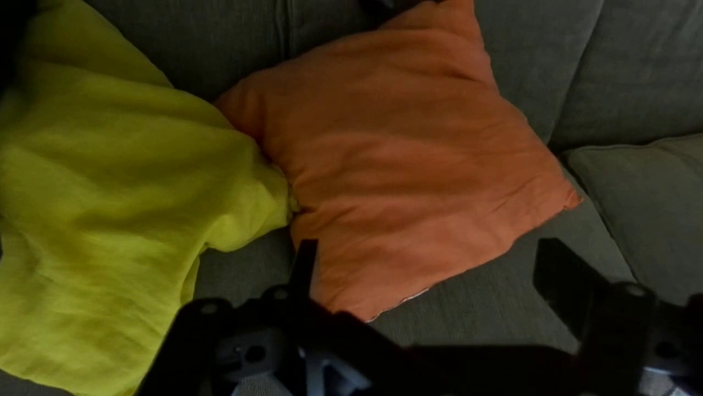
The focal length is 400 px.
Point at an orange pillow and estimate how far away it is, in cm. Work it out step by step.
Position in the image: (395, 148)
Endpoints: (341, 39), (459, 273)
Apparent size = sqrt((459 - 341)^2 + (273 - 39)^2) = 262 px
Physical size ≈ 33.2 cm
Depth = focal length * physical size / apparent size = 400 * 33.2 / 262 = 50.7 cm
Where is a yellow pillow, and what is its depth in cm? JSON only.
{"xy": [115, 203], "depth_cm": 35.9}
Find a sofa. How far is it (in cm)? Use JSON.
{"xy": [631, 83], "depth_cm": 82.3}
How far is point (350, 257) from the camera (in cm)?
48.6
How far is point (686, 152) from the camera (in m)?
0.867
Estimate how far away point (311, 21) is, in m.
0.560
